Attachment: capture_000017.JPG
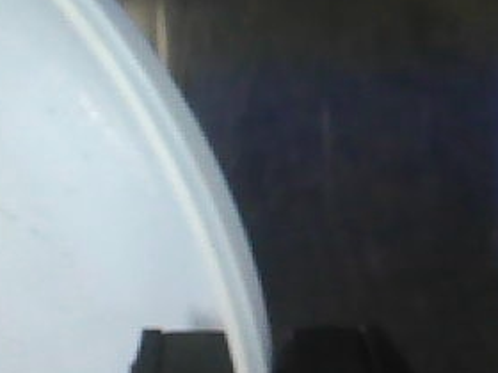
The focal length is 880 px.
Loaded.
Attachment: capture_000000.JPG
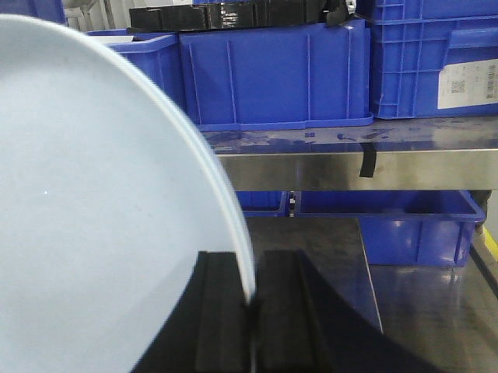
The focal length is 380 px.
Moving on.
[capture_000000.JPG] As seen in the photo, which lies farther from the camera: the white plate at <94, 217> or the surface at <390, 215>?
The surface at <390, 215> lies farther out.

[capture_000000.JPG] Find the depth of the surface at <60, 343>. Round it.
15 cm, roughly.

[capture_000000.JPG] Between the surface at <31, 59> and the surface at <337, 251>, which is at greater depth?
the surface at <337, 251>

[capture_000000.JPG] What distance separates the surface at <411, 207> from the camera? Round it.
Roughly 118 cm.

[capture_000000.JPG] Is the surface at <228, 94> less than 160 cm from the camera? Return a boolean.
True

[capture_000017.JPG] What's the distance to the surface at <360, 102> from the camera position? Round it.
The surface at <360, 102> sits about 36 cm away.

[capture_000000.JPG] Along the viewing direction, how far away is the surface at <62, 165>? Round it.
Maybe 14 cm.

